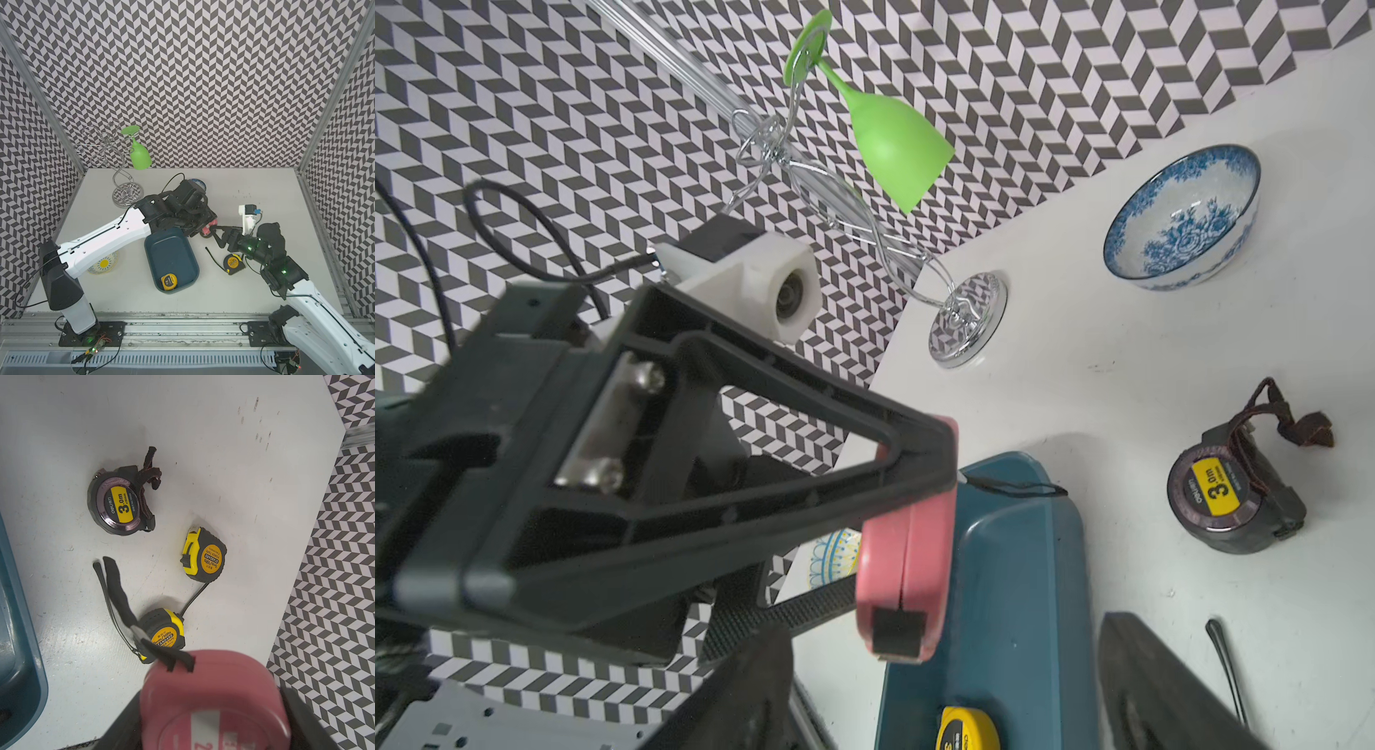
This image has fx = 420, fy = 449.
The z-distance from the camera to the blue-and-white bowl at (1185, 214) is 35.3 cm.
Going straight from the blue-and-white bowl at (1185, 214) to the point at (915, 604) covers 40.9 cm.
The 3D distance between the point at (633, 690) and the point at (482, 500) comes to 69.6 cm.
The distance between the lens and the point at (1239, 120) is 37.5 cm.
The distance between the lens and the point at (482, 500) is 8.2 cm.
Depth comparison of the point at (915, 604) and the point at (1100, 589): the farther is the point at (1100, 589).
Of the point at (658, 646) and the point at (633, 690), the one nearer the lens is the point at (658, 646).
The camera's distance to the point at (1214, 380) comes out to 27.6 cm.
